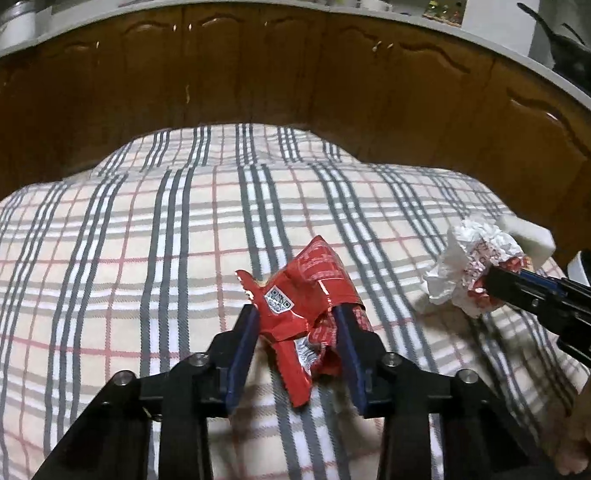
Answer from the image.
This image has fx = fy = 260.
Straight-line distance, the red wrapper at column 303, row 301 to pixel column 380, row 366? In cm, please. Leave out the unit.
=> 6.3
Which one's nearer, pixel column 388, row 96 or pixel column 125, row 279?
=> pixel column 125, row 279
